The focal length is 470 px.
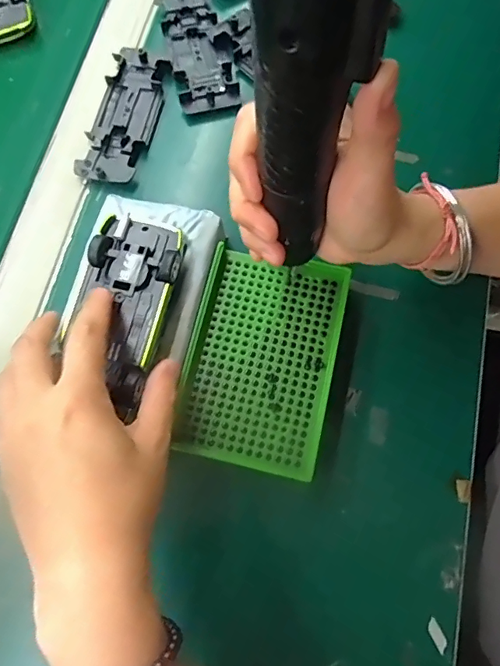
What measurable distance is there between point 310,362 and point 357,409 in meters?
0.045

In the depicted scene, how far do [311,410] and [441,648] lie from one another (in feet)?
0.496

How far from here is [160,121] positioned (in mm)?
381

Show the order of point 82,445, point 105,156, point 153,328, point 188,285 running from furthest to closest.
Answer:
point 105,156 > point 188,285 > point 153,328 > point 82,445

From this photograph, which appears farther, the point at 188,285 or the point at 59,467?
the point at 188,285

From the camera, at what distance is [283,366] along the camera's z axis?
0.304 meters

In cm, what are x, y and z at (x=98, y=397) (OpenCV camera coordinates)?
(-7.1, 3.0, 22.2)

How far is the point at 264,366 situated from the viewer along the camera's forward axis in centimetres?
30.4

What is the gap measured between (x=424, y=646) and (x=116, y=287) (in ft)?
0.892

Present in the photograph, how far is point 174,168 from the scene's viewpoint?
0.371m

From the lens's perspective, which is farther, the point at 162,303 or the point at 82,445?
the point at 162,303

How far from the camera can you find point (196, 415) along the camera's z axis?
11.64 inches

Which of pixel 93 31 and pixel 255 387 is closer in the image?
pixel 255 387

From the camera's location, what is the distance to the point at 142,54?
382mm

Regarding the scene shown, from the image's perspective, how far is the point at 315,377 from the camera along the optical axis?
0.301 m

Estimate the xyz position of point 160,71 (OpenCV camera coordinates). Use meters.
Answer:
(-0.072, -0.209, 0.379)

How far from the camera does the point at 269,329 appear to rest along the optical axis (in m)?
0.311

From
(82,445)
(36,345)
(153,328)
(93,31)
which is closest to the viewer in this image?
(82,445)

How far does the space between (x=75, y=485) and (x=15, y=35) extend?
388 mm

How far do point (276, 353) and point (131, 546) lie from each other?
0.147m

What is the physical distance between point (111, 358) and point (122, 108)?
0.219m

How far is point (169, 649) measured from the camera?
197mm

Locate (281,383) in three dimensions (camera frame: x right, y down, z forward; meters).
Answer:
(0.020, 0.032, 0.301)
